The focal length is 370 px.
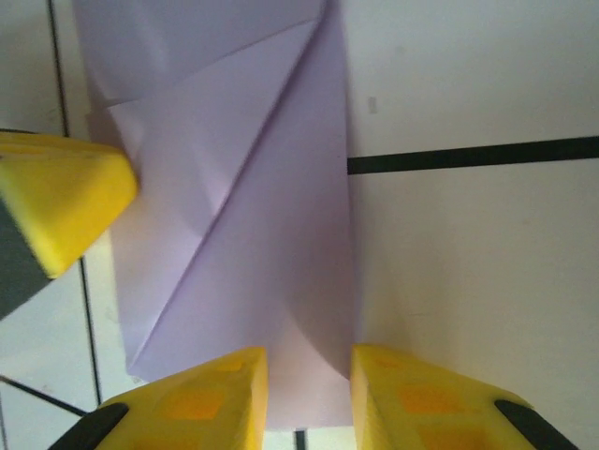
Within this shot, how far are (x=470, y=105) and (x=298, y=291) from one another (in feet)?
0.199

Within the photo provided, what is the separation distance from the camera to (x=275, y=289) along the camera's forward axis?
0.104 metres

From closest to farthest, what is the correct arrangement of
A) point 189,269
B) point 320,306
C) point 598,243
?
point 598,243 < point 320,306 < point 189,269

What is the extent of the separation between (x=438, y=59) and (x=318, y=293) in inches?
2.41

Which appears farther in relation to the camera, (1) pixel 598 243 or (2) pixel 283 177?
(2) pixel 283 177

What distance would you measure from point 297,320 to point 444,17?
79mm

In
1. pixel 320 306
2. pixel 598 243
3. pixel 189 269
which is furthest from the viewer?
pixel 189 269

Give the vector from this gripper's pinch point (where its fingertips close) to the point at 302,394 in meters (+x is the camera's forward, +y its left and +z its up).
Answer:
(0.011, 0.001, -0.012)

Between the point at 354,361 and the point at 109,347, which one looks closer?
the point at 354,361

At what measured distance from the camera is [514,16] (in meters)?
0.069

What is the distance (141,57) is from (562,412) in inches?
5.74

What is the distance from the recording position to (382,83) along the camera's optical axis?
8.3 cm

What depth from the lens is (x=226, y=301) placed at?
4.49 inches

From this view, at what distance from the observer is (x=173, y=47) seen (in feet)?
0.366

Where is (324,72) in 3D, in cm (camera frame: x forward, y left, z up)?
(8.9, -0.6, 3.8)

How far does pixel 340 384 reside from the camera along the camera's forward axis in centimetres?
9.8

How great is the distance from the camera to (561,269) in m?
0.071

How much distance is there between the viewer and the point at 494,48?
71mm

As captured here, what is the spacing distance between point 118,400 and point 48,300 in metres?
0.131

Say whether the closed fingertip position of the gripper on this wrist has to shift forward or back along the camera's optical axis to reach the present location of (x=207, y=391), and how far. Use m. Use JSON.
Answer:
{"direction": "back", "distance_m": 0.023}

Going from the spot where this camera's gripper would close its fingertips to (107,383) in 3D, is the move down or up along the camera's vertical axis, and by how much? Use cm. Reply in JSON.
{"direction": "down", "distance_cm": 3.0}

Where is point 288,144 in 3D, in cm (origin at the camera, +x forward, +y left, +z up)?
(9.6, 0.3, 2.2)

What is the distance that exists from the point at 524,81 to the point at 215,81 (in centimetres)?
7.7

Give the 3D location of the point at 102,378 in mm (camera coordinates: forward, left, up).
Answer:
(154, 83, -63)

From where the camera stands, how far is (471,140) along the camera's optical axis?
7.5 cm

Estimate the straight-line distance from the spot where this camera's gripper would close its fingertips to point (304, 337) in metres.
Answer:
0.010

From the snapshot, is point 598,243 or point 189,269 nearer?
point 598,243
